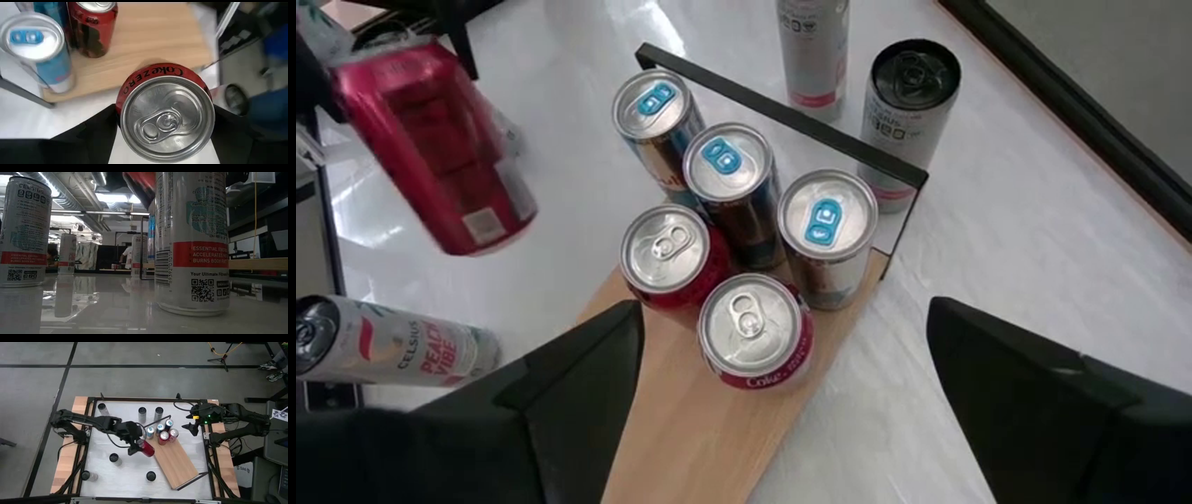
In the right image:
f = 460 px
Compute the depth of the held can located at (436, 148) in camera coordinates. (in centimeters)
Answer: The held can located at (436, 148) sits about 24.9 cm away.
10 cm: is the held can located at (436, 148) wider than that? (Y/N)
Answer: N.
